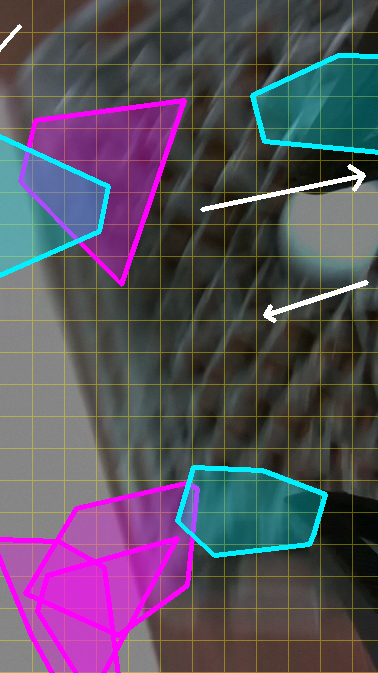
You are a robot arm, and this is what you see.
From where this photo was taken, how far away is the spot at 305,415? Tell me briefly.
About 0.315 meters from the camera.
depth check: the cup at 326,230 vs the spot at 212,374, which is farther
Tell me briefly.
I'd go with the spot at 212,374.
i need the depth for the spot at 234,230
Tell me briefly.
Depth: 0.327 meters.
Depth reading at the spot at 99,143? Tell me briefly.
I'd say 0.361 meters.
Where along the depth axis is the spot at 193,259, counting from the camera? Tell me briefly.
Maybe 0.341 meters.
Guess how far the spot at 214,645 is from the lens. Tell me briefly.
Looks like 0.384 meters.
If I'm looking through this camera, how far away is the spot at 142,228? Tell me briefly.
I'd estimate 0.353 meters.
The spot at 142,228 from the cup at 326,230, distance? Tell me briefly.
They're about 0.178 meters apart.
